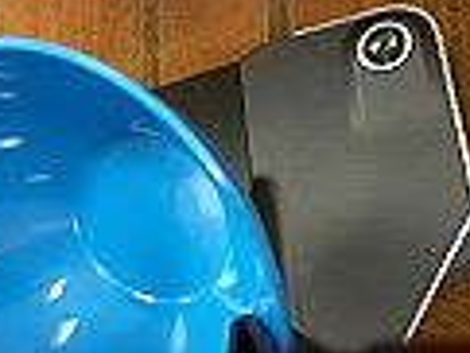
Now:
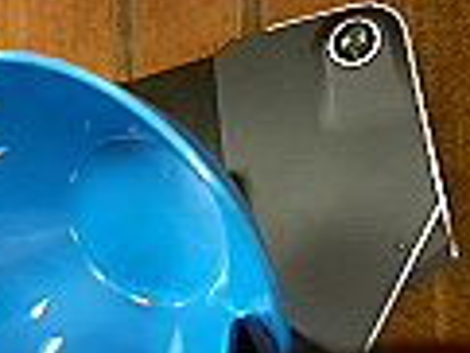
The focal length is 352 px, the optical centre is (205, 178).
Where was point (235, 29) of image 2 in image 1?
[261, 33]
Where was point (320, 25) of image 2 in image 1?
[348, 29]
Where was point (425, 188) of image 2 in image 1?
[459, 192]
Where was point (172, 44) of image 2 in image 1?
[199, 51]
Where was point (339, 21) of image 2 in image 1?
[370, 25]
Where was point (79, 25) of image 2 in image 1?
[107, 36]
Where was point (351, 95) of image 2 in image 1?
[381, 99]
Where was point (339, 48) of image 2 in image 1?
[369, 52]
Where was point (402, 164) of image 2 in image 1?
[435, 170]
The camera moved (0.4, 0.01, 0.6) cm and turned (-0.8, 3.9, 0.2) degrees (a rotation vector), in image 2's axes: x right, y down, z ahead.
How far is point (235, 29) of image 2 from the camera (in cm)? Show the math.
Same point in image 1: (261, 33)
Lens distortion: small
With the camera's turn undone = (261, 33) rotated by (0.8, -3.9, -0.2) degrees = (236, 28)
Disparity in x = 236 - 235 = 1 px, too small to triangulate
Estimated depth ≈ 75.7 cm
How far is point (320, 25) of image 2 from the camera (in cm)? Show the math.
Same point in image 1: (348, 29)
Lens distortion: small
With the camera's turn undone = (348, 29) rotated by (0.8, -3.9, -0.2) degrees = (321, 26)
Disparity in x = 321 - 320 = 1 px, too small to triangulate
Estimated depth ≈ 43.6 cm
